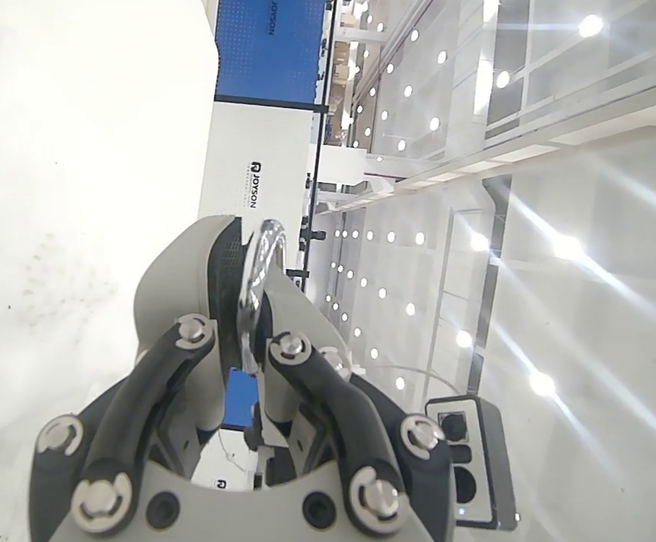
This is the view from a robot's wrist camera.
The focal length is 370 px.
### Distance between the spot at pixel [560, 387] and the blue partition panel located at [270, 22] please
5.98 metres.

### Distance between the spot at pixel [603, 72] and the spot at pixel [334, 469] please
6.39 metres.

### Distance between the spot at pixel [577, 119] and the spot at pixel [261, 49] please
4.41 metres.

### Distance between the spot at pixel [617, 411] and the spot at pixel [565, 284] please
1.73 metres.

### i need the depth for the blue partition panel located at [270, 22]
2.88 metres.

### Work out how far the spot at pixel [565, 284] is from the camera's viewpoint.
5.75 metres.

### What distance is the spot at pixel [603, 72] from the camera at?
4.91 metres.

